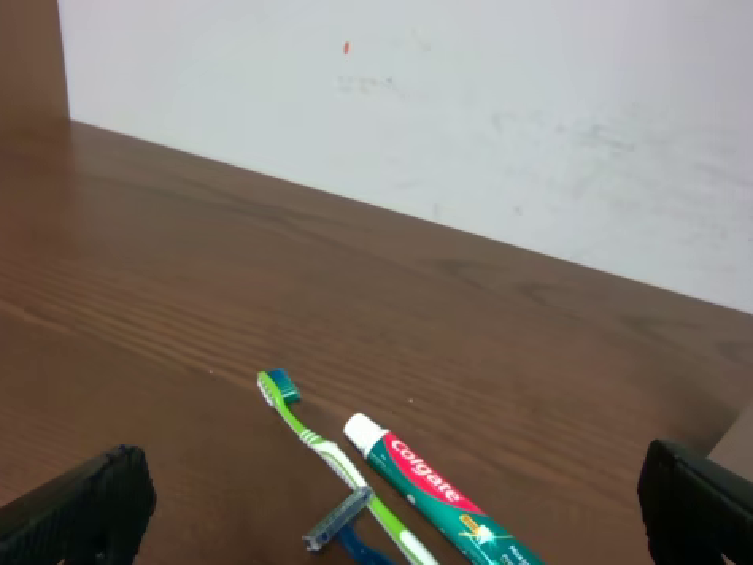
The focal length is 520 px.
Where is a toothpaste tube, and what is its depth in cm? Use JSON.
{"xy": [486, 540], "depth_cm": 26.0}
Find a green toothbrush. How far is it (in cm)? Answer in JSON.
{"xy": [278, 389], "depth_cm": 32.7}
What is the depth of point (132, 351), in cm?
34.4
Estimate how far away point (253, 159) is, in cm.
64.1
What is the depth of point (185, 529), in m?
0.250
